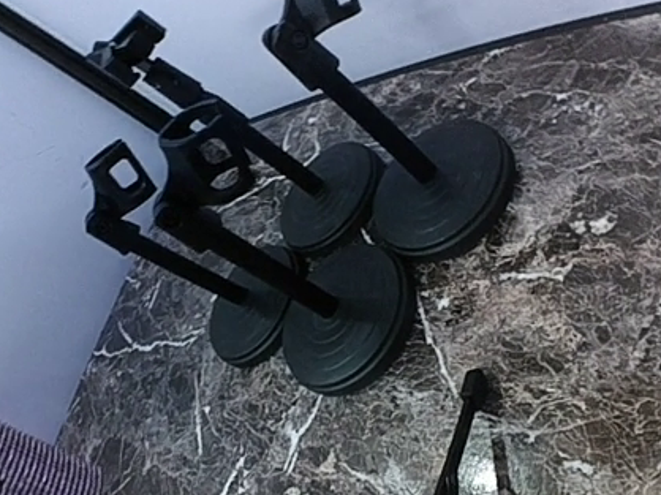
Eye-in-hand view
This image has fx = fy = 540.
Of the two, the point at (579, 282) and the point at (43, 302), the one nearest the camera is the point at (579, 282).
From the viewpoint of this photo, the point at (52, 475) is 156 mm away.
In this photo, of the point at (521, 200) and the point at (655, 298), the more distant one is the point at (521, 200).
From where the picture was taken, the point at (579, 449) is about 227 mm away.
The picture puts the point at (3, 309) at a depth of 672 mm.
